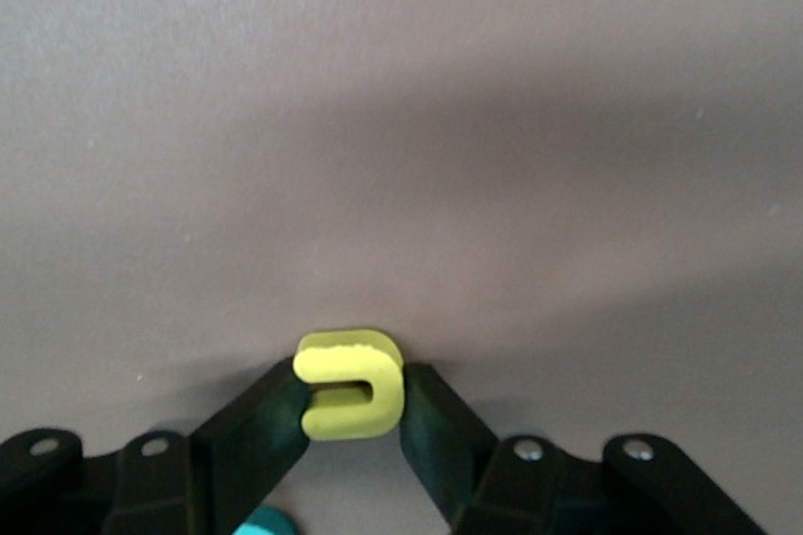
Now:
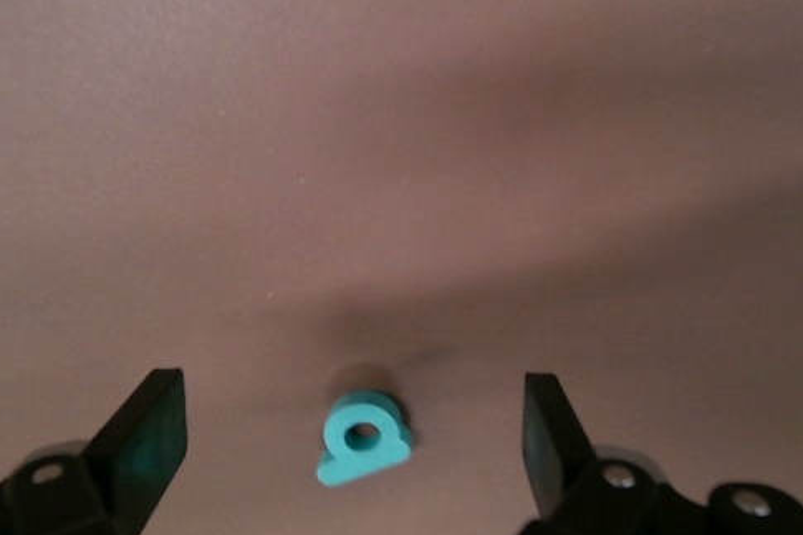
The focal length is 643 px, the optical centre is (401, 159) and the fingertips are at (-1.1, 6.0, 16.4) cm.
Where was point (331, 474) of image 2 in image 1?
out of view
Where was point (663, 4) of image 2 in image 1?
[651, 50]
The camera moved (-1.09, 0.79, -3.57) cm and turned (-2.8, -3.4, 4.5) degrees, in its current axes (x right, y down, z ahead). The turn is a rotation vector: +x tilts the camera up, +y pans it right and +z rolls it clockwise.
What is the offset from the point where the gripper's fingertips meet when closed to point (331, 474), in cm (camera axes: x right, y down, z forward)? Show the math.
In image 1: out of view, so can't triangulate
Depth ≈ 20.0 cm
Right of the camera = (x − centre x) × depth ÷ focal length = (331 − 401) × 20.0 ÷ 643 = -2.2 cm
Down from the camera = (y − centre y) × depth ÷ focal length = (474 − 159) × 20.0 ÷ 643 = 9.8 cm
From the fingertips = (right, down, depth) − fingertips = (-2.2, 9.8, 20.0) − (-1.1, 6.0, 16.4) = (-1.1, 3.8, 3.6) cm
Between the fingers? no
